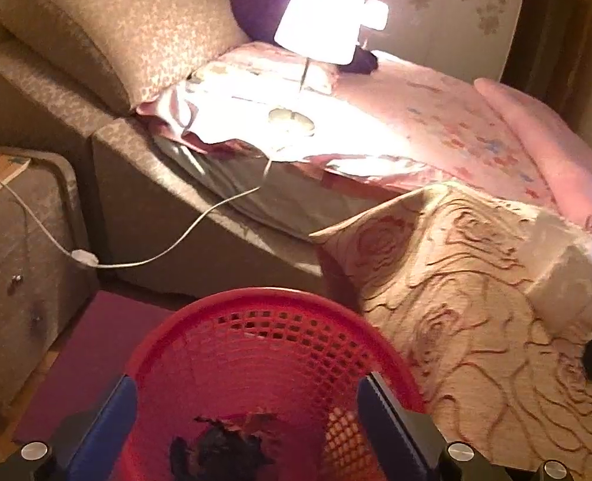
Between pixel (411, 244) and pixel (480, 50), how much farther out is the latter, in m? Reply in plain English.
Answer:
Looks like 2.525 meters.
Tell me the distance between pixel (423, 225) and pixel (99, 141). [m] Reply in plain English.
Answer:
Roughly 0.625 meters.
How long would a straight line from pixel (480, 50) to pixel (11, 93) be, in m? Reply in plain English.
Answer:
approx 3.704 meters
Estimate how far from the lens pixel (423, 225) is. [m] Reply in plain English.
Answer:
0.353 meters.
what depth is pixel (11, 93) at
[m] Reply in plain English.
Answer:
It's 0.583 meters away.
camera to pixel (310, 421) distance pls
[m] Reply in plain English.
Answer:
Its depth is about 0.326 meters.
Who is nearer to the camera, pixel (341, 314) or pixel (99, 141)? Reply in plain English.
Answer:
Pixel (341, 314) is closest.
